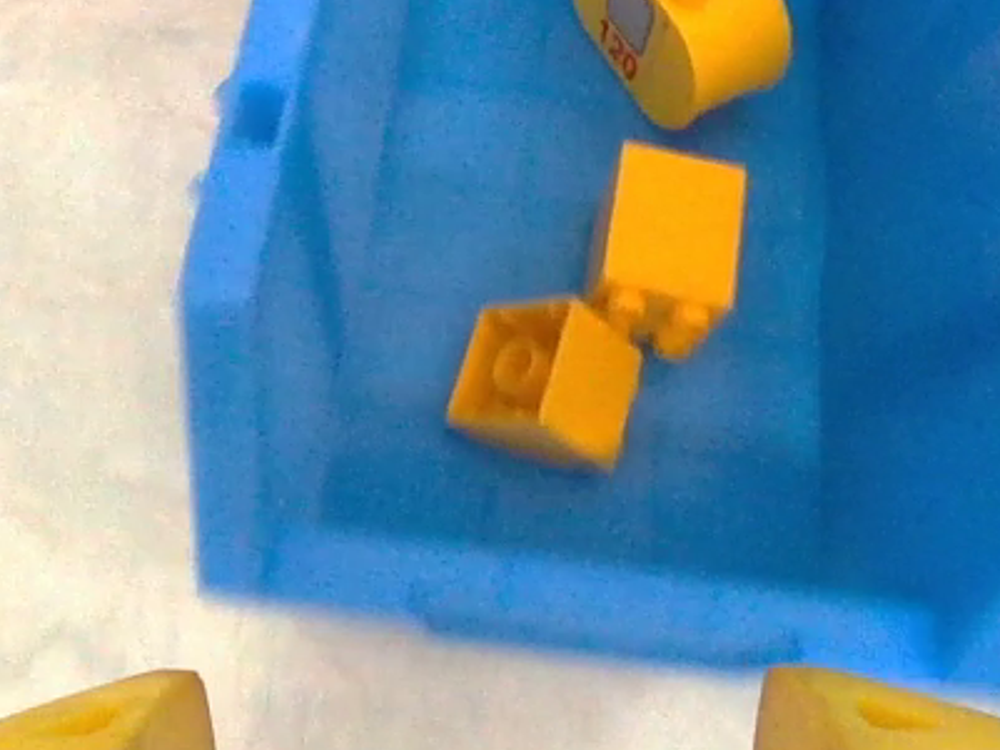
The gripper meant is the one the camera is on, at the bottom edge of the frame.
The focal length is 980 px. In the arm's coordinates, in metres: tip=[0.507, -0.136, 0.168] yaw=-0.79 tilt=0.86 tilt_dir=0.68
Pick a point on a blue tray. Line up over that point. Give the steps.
Blue tray: pixel (253, 250)
Spot straight below the gripper: (405, 748)
Offset right in the image ≈ -0.029 m
Offset up in the image ≈ 0.066 m
Image right, in the arm's axes = (cos(yaw), sin(yaw)) = (cos(-0.79), sin(-0.79)) = (0.704, -0.710)
Image up, in the arm's axes = (-sin(yaw), cos(yaw)) = (0.710, 0.704)
Move = offset right · image right + offset up · image up = -0.029 · (0.704, -0.710) + 0.066 · (0.710, 0.704) = (0.026, 0.067) m
Goal = tip + move = (0.507, -0.136) + (0.026, 0.067) = (0.533, -0.069) m
Length of the move = √(0.026² + 0.067²) = 0.072 m
Already lined up (within 0.02 m)? 0.072 ≥ 0.02, so no
